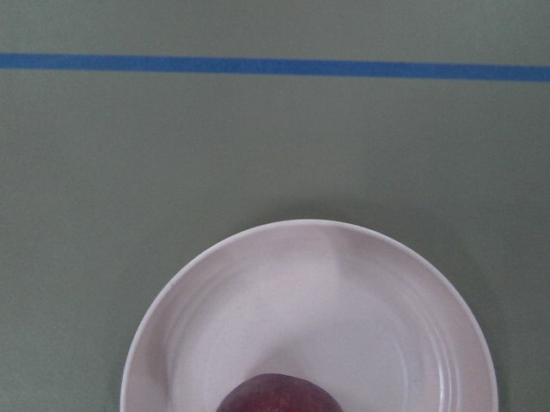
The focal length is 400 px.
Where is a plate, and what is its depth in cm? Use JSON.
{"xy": [325, 302], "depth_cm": 22.5}
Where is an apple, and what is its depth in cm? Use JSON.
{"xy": [268, 392], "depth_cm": 20.6}
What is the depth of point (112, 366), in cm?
23.2
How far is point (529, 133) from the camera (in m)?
0.228
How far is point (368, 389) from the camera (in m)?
0.223
